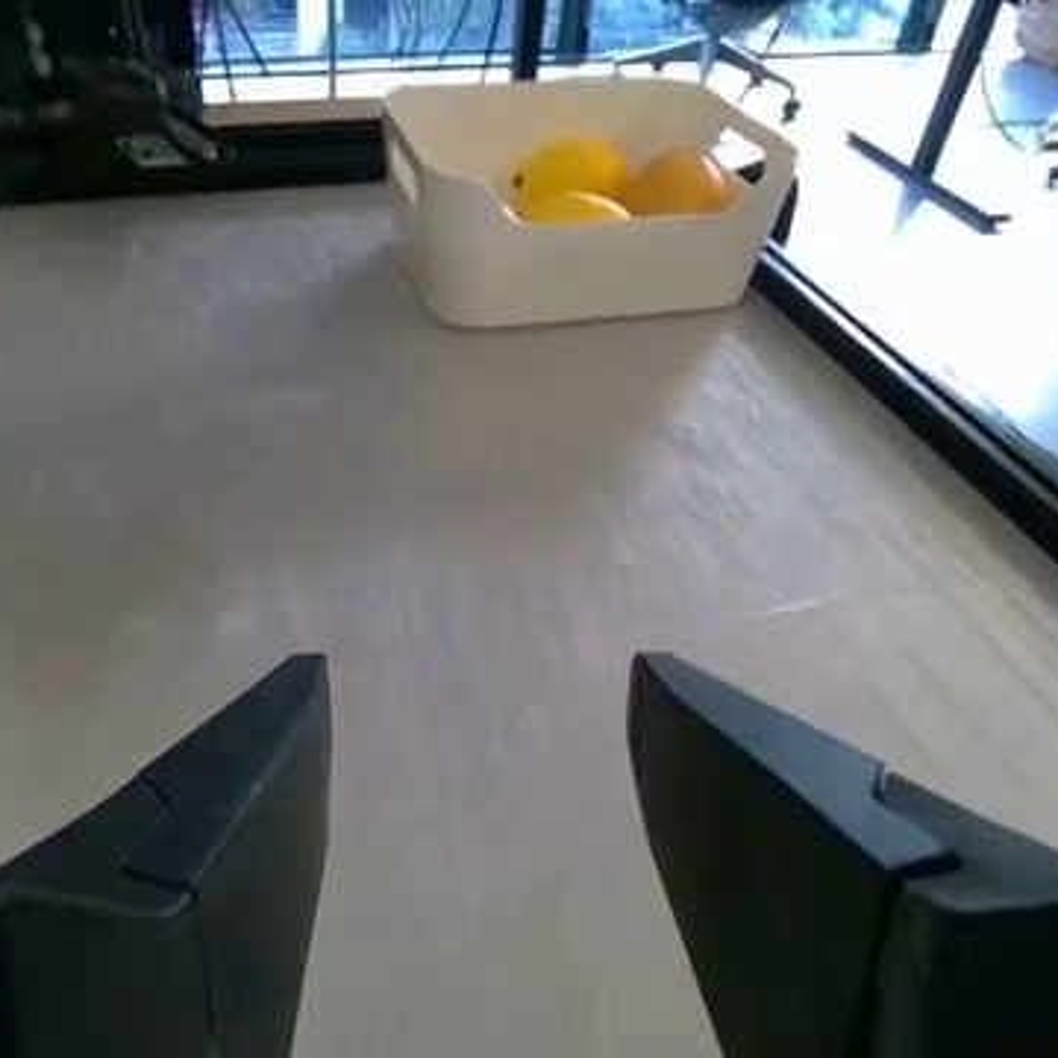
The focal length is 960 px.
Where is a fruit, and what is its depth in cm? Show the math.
Pixel: (680, 186)
Opposite edges: (623, 185), (732, 179)
Size in the image = sqrt((732 - 623)**2 + (185 - 179)**2) = 109 px
True size ~ 6.2 cm
Depth = focal length * true size / size in the image = 960 * 6.2 / 109 = 54.6 cm
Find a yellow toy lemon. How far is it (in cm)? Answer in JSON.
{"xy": [577, 207], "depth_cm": 48.7}
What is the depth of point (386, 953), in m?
0.246
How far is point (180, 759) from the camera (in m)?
0.076
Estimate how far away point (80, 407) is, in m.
0.425
